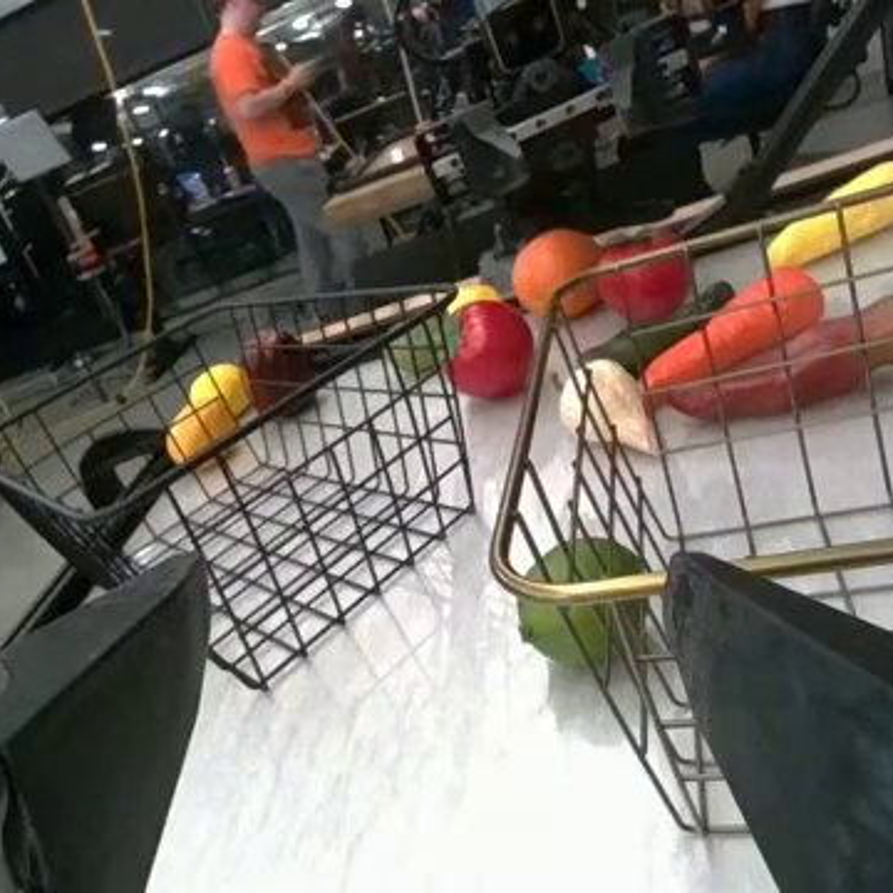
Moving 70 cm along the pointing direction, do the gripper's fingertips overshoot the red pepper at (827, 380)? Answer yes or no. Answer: Yes
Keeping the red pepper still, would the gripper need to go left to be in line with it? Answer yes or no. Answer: No
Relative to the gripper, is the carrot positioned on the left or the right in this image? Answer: Right
